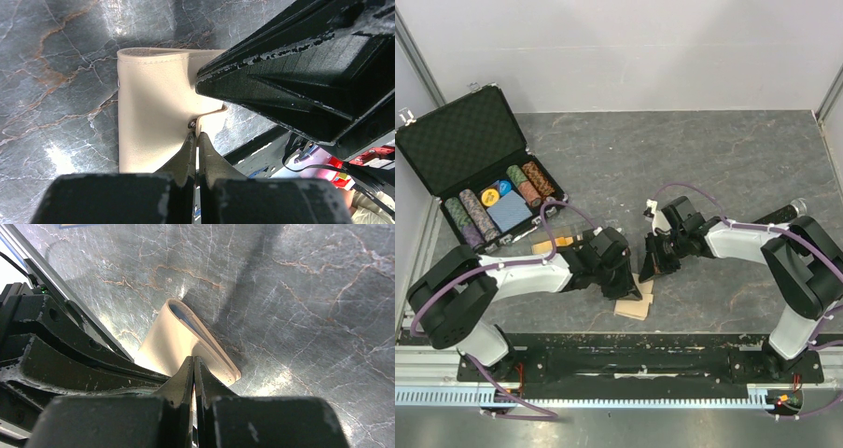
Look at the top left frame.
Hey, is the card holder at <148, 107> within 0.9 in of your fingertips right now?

no

